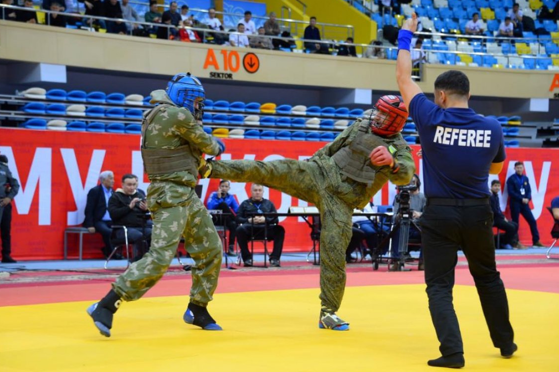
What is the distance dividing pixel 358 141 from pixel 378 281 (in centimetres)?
487

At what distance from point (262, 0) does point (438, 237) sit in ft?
68.0

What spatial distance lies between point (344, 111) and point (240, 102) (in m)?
2.96

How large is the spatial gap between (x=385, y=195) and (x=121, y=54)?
287 inches

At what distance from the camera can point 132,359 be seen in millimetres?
5054

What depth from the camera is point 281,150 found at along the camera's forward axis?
1653 cm

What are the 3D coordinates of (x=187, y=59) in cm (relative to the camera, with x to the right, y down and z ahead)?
(-235, -324, 1970)

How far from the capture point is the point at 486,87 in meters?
24.2

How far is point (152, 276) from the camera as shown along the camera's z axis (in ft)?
19.4

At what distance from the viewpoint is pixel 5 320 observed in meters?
6.92

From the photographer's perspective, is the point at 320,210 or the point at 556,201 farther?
the point at 556,201

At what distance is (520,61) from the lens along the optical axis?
2475cm

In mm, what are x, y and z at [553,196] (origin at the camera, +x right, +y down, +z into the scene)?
(6894, 262, 19387)

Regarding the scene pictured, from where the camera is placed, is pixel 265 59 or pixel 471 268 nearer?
pixel 471 268

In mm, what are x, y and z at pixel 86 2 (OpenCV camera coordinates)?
(-4634, -4396, 18451)

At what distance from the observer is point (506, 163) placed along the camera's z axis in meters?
18.6

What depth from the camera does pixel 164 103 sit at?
625cm

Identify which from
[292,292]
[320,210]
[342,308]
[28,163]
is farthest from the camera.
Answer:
[28,163]

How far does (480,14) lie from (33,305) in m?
22.8

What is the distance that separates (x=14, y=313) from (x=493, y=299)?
14.9 feet

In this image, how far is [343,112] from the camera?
21.6 metres

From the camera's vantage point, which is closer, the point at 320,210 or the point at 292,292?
the point at 320,210

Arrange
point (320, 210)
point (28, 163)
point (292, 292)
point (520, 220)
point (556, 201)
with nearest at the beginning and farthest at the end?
point (320, 210)
point (292, 292)
point (28, 163)
point (556, 201)
point (520, 220)
